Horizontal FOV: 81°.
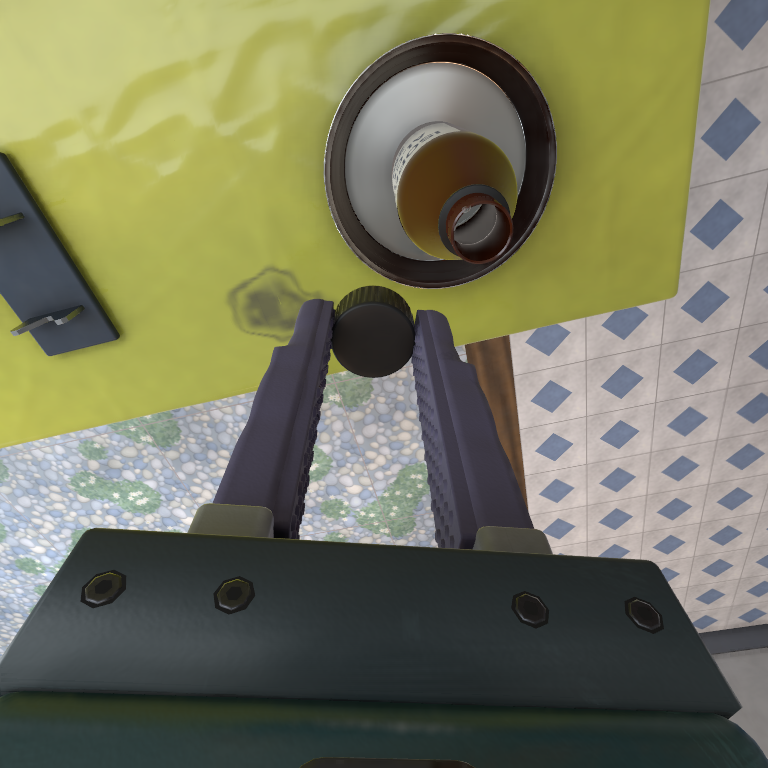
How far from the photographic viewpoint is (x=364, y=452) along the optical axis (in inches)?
56.01

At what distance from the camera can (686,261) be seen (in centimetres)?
110.5

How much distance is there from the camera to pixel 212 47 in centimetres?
28.7

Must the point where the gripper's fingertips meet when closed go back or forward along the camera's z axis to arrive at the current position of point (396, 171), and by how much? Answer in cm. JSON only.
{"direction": "forward", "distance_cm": 8.7}

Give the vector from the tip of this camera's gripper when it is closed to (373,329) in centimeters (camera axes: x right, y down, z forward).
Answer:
(0.0, 0.3, -1.3)

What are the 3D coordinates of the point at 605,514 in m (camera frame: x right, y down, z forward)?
(0.783, 0.461, 1.597)

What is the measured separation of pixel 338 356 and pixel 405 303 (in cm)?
3.1

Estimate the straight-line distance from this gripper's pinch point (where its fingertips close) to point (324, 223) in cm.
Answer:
21.2

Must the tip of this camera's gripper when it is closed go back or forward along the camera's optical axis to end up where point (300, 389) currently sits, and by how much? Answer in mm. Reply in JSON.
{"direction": "back", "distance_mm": 56}

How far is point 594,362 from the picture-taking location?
1256 millimetres

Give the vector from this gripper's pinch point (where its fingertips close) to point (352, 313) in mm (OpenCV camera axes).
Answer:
(-7, -2, -17)

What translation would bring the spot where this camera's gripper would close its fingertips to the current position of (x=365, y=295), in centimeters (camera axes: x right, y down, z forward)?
(-0.2, -0.9, -1.3)

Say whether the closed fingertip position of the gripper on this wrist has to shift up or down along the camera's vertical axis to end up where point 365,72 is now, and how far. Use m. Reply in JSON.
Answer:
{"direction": "up", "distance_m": 0.159}

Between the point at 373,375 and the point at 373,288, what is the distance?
0.101ft

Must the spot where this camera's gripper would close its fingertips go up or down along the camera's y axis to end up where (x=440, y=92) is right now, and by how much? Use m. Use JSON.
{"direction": "up", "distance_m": 0.167}

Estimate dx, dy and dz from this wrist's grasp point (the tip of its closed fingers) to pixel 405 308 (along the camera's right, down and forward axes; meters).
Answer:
(0.011, -0.005, -0.011)

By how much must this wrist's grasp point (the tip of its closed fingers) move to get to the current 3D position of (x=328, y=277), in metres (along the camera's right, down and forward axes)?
(-0.042, -0.066, 0.204)

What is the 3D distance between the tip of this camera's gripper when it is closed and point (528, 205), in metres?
0.209

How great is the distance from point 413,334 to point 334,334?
2.7cm

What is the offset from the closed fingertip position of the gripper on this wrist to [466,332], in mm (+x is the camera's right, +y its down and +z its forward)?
(77, -24, 234)
